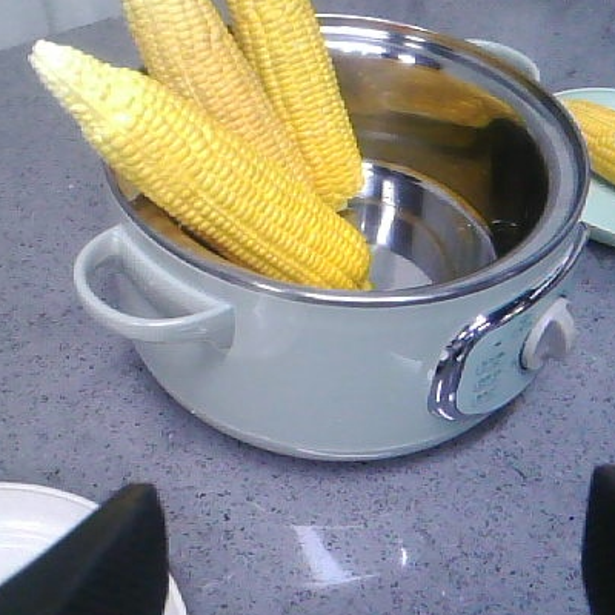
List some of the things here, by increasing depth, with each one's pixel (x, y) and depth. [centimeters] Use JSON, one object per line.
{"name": "yellow corn cob", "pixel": [205, 176], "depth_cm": 32.5}
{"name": "light gray cooking pot", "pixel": [469, 205], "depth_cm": 46.4}

